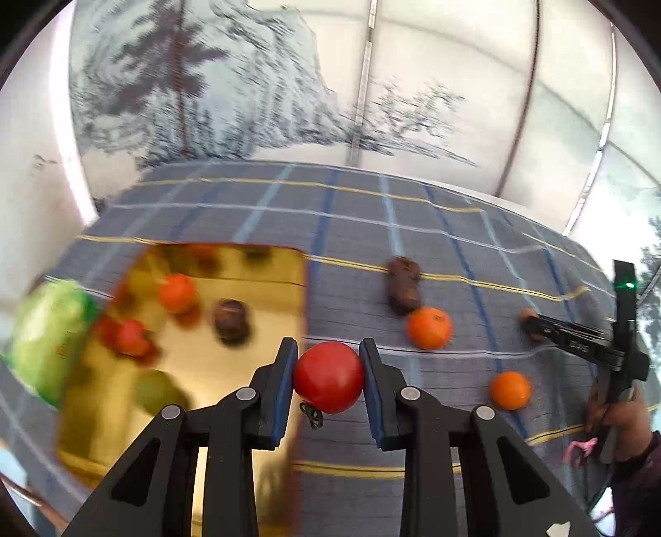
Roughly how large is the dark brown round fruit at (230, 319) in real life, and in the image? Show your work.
Physical span ≈ 3.6 cm
Endpoints: (227, 299), (234, 341)
Apparent span = √((234 - 227)² + (341 - 299)²) = 43 px
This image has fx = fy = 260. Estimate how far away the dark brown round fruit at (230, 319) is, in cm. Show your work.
Depth = focal length × physical span / apparent span = 260 × 3.6 / 43 = 21.8 cm
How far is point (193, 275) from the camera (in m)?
0.252
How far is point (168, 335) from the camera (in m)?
0.203
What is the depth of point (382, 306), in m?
0.256
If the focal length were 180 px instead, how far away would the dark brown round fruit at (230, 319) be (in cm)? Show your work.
Depth = focal length × physical span / apparent span = 180 × 3.6 / 43 = 15.1 cm
